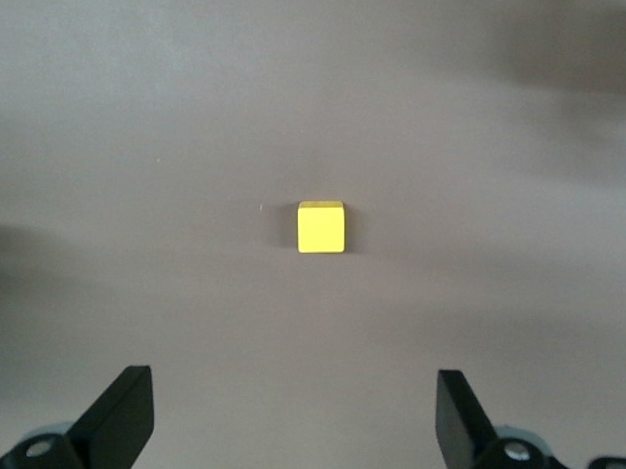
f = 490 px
From the image, the width of the block is estimated at 5cm.
The block sits 52cm from the camera.
